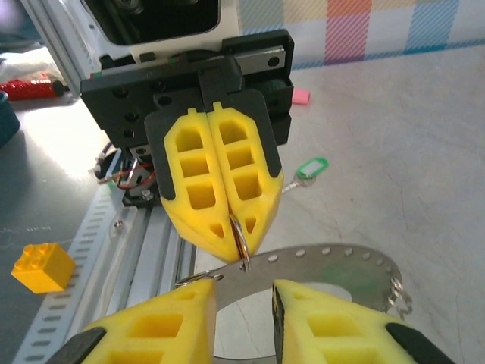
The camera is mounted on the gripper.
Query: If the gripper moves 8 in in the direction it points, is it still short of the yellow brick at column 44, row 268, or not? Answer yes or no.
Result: no
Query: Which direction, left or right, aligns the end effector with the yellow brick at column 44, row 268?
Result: left
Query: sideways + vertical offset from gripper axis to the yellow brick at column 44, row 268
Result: 7.2 in left and 4.7 in down
